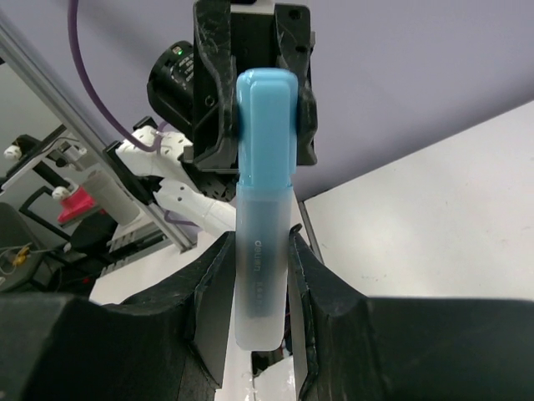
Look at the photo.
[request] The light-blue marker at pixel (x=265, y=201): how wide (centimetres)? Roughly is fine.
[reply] 2
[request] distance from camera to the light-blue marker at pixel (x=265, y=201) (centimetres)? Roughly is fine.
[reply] 13
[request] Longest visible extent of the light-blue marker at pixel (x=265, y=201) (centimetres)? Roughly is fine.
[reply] 12
